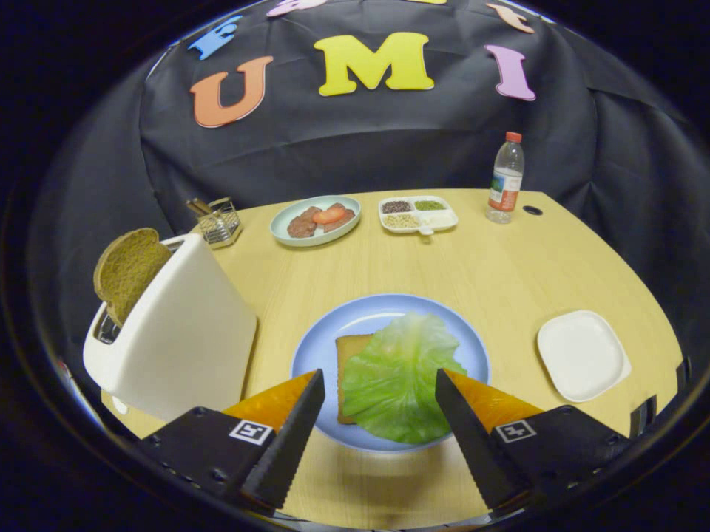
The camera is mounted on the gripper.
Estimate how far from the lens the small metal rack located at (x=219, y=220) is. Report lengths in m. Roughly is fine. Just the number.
0.47

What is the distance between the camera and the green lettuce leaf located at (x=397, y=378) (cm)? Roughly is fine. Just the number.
20

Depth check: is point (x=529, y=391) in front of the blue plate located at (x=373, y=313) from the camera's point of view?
yes

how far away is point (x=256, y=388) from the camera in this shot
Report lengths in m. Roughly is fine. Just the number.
0.23

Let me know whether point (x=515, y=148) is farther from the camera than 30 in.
no

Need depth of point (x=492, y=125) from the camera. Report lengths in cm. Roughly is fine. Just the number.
55

